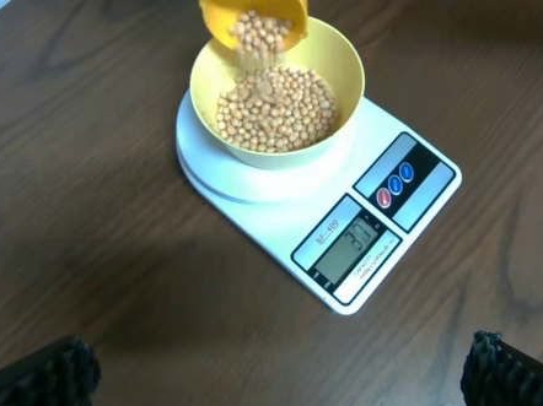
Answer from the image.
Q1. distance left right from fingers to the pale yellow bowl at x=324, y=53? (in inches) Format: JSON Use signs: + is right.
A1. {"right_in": 1.2}

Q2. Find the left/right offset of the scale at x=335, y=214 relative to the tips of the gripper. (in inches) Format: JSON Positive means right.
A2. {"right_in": 1.6}

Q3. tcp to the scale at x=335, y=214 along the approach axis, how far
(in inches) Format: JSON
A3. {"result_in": 7.9}

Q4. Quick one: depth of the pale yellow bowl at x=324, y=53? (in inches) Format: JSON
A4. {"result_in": 11.7}

